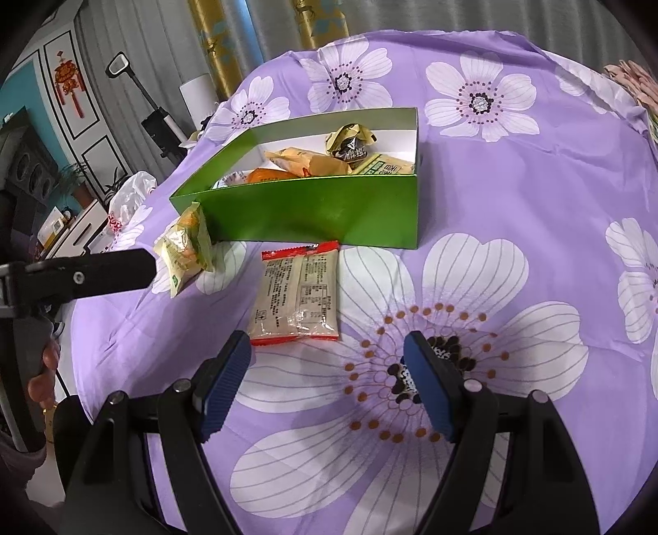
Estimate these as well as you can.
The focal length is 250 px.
lens-to-spot at (510, 346) distance (centimeters): 13
lens-to-spot at (124, 166) distance (centimeters): 163
lens-to-spot at (390, 405) distance (centimeters): 13
